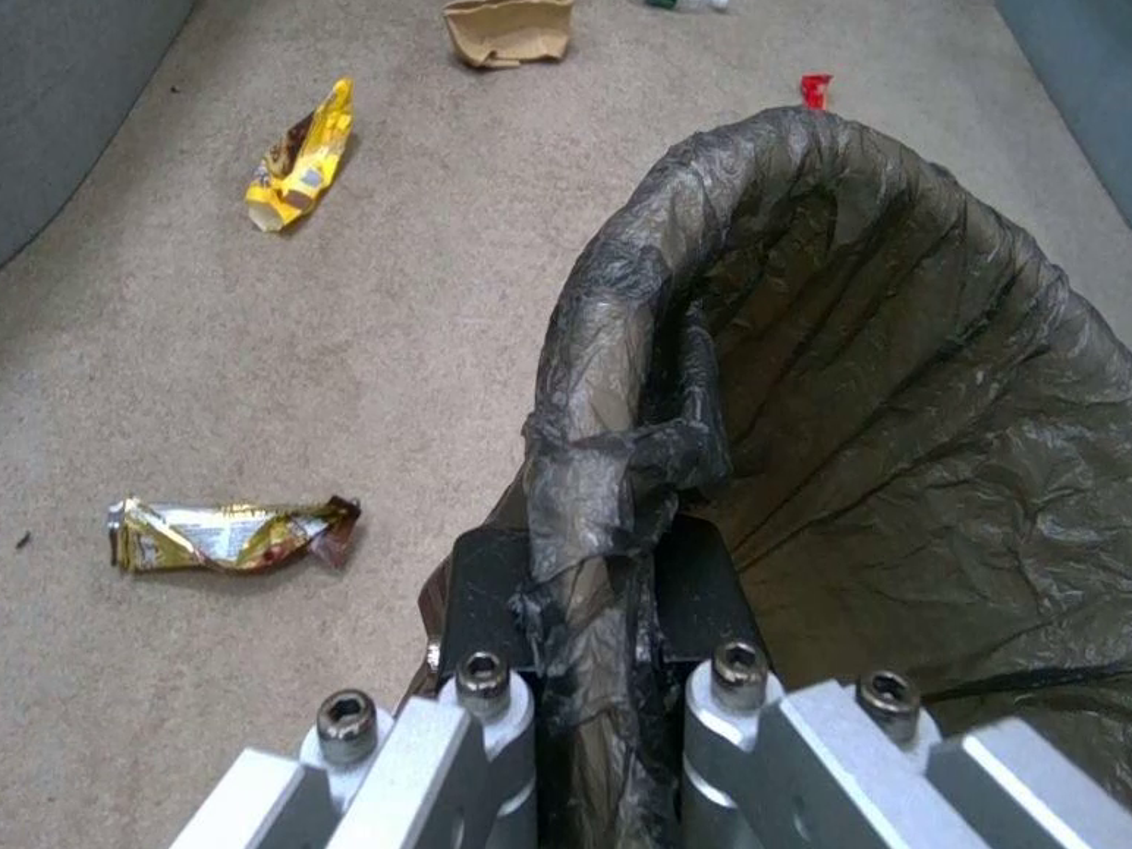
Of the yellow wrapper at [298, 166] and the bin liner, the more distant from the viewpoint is the yellow wrapper.
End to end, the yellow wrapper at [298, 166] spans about 15.7cm.
